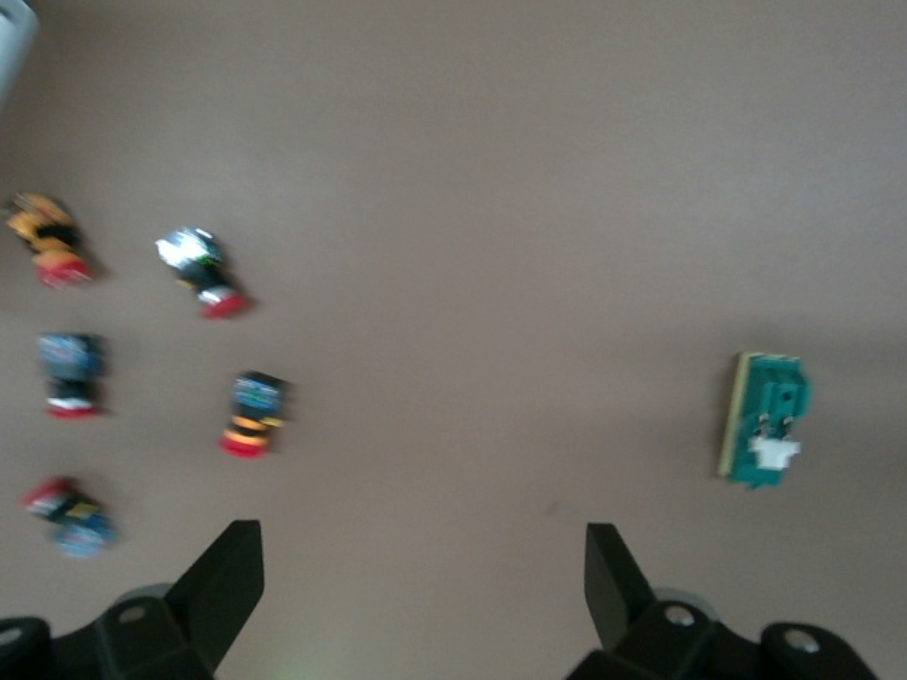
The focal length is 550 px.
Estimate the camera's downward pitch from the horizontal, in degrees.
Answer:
82
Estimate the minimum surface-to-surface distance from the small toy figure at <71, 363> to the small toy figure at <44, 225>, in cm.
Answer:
4.1
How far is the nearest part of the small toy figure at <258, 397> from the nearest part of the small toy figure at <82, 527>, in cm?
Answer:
15.6
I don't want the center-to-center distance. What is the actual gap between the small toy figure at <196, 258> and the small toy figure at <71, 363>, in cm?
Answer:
10.9
